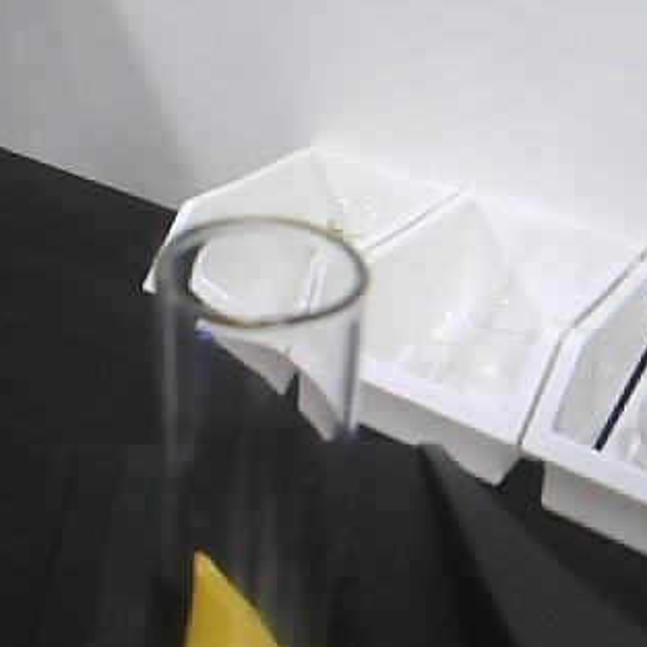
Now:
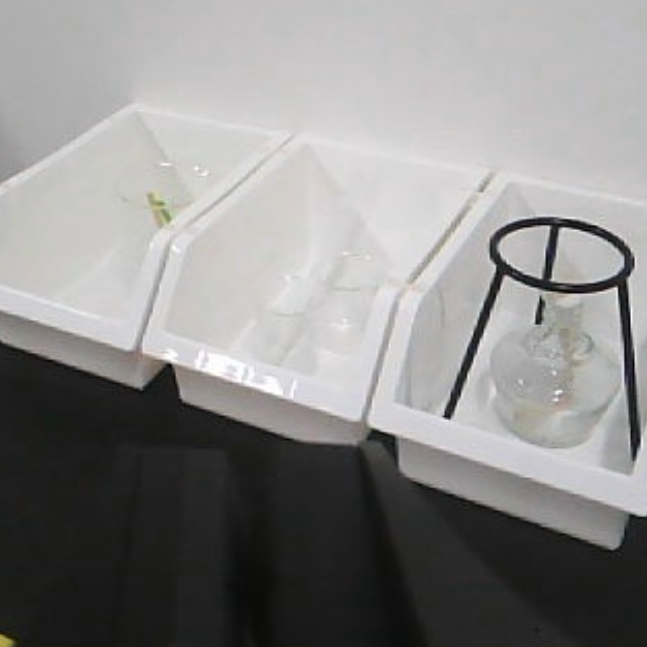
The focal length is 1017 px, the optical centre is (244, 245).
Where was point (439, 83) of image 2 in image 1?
[611, 157]
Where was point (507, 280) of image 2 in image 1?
out of view
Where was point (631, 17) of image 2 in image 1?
out of view
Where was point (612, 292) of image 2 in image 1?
out of view
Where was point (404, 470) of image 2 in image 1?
[545, 498]
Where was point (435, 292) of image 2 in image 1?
[594, 340]
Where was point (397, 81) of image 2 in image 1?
[571, 151]
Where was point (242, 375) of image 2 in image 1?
[404, 388]
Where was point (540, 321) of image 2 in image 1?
out of view
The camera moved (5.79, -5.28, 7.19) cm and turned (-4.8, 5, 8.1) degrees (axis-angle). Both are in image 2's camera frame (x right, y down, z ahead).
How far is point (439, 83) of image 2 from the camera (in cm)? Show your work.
Same point in image 1: (611, 157)
Lens distortion: small
Corrected for the turn = (611, 157) rotated by (4.8, -5, -8.1) degrees = (496, 30)
Parallax in x = 496 − 439 = 57 px
Pixels from centre = 496 − 244 = 252 px
Depth = (focal length × move right − pixels from centre × move ahead) / parallax = (1017 × 5.79 − 252 × 7.19) / 57 = (5888.43 − 1811.88) / 57 = 4076.55 / 57 = 71.5 cm
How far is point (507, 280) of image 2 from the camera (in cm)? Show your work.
Same point in image 1: out of view, so can't triangulate
Depth by eye ≈ 60.3 cm
